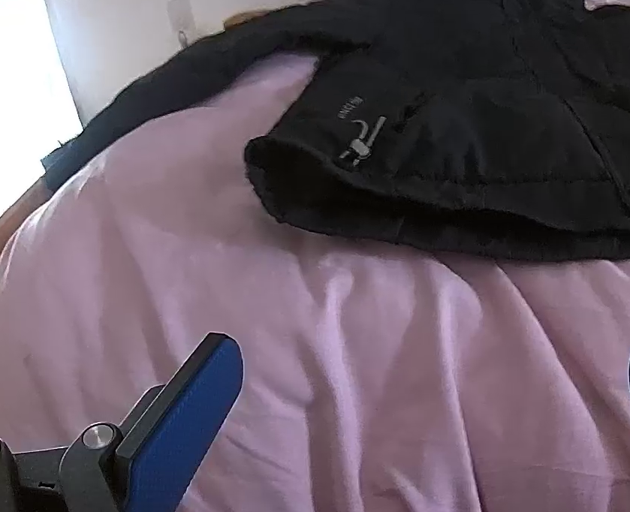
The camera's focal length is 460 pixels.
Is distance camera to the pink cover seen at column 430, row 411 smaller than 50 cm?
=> Yes
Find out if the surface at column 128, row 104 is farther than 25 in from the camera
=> No
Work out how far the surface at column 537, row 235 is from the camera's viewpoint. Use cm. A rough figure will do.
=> Approximately 22 cm.
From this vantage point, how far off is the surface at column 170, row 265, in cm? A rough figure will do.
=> Roughly 26 cm.
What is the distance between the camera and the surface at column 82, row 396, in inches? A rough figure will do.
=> The camera is 9 in from the surface at column 82, row 396.
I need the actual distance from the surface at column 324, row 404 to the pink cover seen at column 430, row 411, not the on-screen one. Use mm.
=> About 49 mm apart.
